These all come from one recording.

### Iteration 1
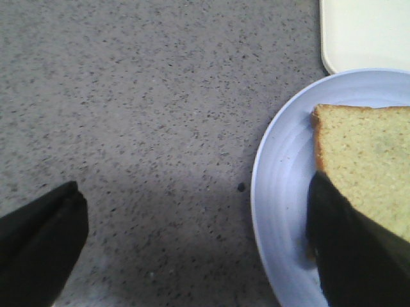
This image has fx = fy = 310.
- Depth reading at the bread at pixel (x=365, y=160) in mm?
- 227 millimeters
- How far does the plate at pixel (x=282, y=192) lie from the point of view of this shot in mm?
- 232 millimeters

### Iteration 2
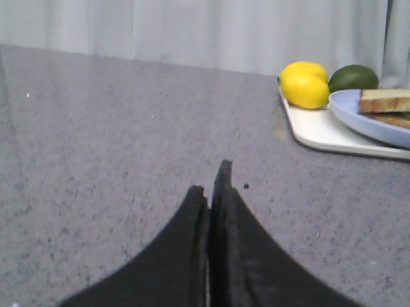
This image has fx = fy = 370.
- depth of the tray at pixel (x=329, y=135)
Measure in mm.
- 497 millimeters
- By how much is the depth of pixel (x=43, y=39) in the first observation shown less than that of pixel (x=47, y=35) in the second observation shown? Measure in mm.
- 496 millimeters
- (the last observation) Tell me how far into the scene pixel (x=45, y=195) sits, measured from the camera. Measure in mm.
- 326 millimeters
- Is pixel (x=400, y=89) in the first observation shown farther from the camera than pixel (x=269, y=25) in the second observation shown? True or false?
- False
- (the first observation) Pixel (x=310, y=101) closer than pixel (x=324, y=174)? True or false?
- False
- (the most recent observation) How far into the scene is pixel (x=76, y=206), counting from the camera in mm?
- 314 millimeters
